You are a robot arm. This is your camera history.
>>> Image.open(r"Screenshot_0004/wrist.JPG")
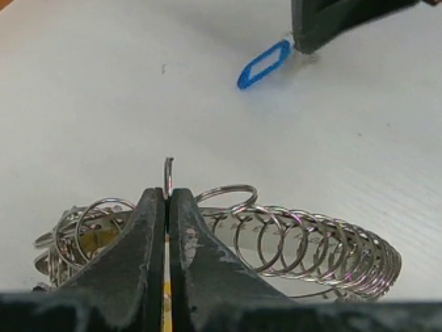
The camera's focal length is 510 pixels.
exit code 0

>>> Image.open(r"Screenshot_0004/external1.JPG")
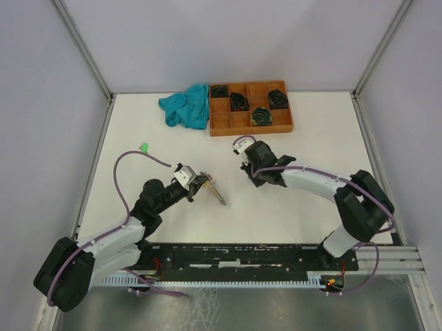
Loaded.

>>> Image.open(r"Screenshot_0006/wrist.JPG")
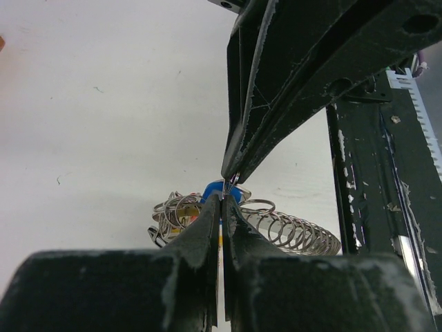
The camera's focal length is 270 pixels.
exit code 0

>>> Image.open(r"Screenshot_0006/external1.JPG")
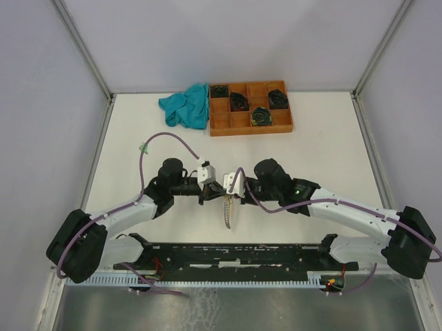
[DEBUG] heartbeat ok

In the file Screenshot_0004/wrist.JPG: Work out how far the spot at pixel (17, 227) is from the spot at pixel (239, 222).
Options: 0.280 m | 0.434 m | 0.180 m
0.180 m
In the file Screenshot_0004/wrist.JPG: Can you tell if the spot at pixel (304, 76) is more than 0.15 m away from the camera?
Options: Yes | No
Yes
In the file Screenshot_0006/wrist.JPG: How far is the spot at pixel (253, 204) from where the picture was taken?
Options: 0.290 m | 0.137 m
0.290 m
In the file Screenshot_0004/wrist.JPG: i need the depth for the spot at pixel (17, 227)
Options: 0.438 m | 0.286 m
0.286 m
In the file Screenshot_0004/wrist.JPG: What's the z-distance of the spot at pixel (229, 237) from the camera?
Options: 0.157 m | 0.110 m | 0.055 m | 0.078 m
0.157 m
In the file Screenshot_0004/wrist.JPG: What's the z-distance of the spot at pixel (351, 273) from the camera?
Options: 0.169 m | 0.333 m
0.169 m
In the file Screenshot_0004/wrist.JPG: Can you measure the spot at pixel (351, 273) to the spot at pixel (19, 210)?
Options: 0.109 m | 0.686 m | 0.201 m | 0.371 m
0.201 m
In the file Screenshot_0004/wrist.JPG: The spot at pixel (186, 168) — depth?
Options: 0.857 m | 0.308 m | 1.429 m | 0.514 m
0.308 m
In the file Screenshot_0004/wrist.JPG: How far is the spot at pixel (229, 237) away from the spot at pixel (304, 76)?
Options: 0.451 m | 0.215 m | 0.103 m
0.215 m
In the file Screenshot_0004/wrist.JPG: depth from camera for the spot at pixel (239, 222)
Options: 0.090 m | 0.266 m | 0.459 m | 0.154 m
0.154 m
